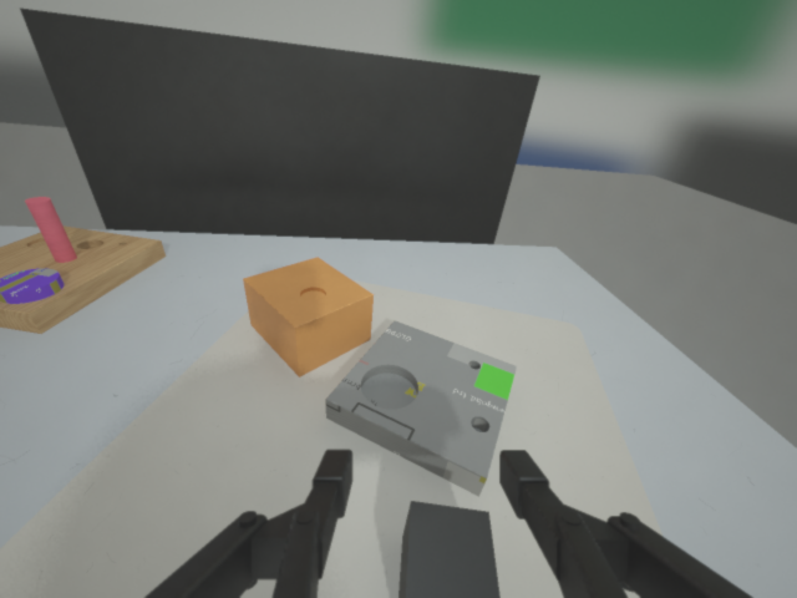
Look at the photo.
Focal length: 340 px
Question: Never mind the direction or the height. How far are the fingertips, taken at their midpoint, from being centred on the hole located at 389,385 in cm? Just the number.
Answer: 9

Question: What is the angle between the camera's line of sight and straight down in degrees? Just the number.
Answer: 57

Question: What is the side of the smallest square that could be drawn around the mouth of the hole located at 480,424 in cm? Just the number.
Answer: 1

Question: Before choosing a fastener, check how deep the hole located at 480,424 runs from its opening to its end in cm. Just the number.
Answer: 1

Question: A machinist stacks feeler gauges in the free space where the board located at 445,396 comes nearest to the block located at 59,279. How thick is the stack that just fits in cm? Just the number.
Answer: 24

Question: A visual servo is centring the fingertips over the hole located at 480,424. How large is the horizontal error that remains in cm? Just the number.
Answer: 8

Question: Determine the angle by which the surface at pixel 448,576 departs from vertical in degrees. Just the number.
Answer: 90

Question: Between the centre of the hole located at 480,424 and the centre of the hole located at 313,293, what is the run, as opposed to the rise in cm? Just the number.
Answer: 15

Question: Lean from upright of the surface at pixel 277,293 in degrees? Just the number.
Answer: 90

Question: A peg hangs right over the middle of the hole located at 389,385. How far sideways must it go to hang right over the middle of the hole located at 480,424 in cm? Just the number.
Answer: 6

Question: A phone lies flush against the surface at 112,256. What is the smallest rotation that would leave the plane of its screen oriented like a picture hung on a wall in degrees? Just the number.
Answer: 90

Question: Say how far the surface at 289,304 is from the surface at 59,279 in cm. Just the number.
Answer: 21

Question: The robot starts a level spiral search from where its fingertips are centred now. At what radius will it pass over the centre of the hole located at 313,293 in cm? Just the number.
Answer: 17

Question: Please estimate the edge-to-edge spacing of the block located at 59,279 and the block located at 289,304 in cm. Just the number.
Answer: 15

